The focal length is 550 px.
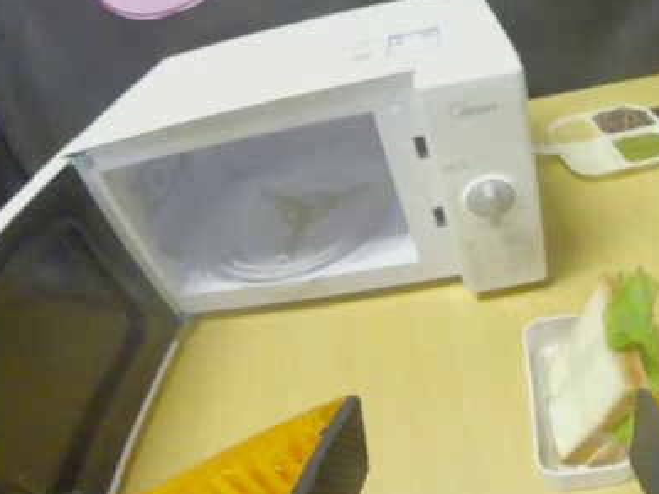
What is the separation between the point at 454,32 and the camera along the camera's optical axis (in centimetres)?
42.7

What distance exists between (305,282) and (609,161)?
400 millimetres

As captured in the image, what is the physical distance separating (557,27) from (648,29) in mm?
154

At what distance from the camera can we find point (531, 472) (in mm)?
354

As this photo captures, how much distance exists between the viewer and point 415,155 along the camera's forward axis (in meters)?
0.441

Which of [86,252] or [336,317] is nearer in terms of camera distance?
[86,252]

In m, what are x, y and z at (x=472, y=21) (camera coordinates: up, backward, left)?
(0.237, -0.444, -0.124)

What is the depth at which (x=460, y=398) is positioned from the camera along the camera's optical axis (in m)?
0.431

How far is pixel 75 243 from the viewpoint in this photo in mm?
473

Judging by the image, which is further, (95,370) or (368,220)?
(368,220)

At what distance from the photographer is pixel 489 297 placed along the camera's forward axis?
50.7cm

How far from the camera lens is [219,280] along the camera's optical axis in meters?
0.596

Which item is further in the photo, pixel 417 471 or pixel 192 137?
pixel 192 137

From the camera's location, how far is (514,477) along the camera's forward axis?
357 millimetres

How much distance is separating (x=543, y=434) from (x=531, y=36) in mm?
631

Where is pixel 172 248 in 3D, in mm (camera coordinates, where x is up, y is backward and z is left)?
(-6, -608, 184)

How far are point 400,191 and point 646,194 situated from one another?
11.75 inches
